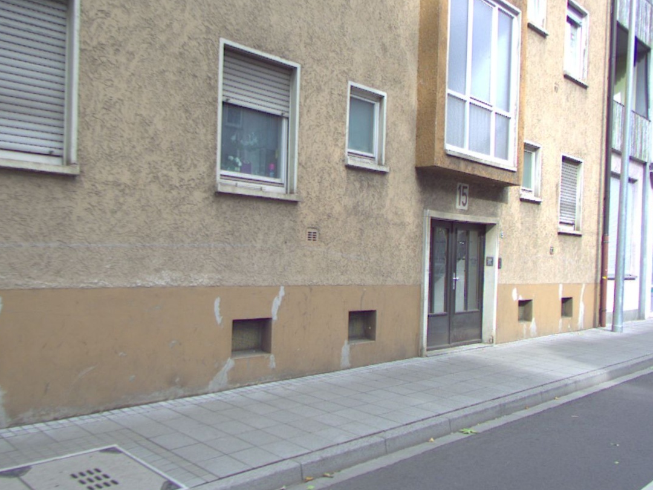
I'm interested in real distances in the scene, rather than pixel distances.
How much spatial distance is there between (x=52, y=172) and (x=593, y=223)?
12062mm

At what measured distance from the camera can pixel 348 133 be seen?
7543 mm

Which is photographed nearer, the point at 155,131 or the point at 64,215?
the point at 64,215

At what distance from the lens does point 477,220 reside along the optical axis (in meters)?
10.3

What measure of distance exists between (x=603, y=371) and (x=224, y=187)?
5741 millimetres

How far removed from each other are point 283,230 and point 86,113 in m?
2.56

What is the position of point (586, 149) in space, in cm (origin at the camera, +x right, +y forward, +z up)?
(524, 1346, 188)

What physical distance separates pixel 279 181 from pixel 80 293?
109 inches

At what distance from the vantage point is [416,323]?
8.71 m

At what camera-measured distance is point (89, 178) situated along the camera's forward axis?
16.0 ft

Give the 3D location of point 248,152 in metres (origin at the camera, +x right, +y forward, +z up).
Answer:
(-0.90, 6.82, 1.02)

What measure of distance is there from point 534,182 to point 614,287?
4.74m

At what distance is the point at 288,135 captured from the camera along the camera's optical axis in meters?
6.89

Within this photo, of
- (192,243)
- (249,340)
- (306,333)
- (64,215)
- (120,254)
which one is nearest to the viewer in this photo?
(64,215)

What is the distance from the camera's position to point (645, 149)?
53.2 ft

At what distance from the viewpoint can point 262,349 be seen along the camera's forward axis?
21.5 ft

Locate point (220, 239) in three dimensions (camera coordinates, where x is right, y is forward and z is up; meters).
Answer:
(-1.07, 5.97, 0.06)

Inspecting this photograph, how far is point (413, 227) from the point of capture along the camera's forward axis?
8643 millimetres

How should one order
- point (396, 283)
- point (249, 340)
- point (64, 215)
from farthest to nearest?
point (396, 283), point (249, 340), point (64, 215)

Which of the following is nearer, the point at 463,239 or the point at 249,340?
the point at 249,340

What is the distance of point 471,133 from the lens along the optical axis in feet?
30.7

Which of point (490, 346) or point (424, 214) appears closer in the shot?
point (424, 214)

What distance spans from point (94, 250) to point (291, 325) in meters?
2.57
